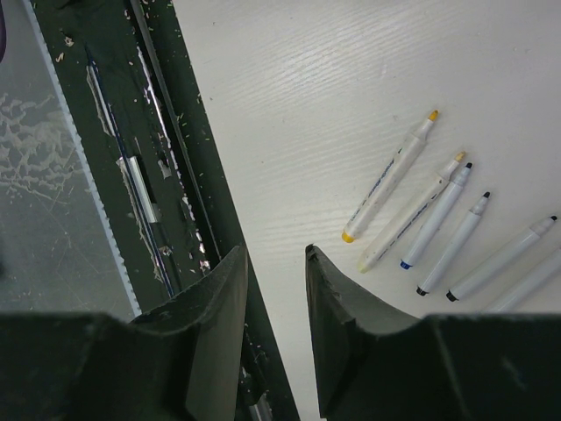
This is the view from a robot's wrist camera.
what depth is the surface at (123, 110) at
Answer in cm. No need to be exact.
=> Around 33 cm.
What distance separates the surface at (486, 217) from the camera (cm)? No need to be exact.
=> I'd estimate 23 cm.
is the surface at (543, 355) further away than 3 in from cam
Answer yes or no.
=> No
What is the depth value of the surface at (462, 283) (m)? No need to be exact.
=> 0.24 m or so.
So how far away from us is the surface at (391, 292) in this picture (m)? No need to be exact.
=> Maybe 0.27 m.
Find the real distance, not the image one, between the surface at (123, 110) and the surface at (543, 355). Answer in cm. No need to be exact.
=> That's roughly 37 cm.
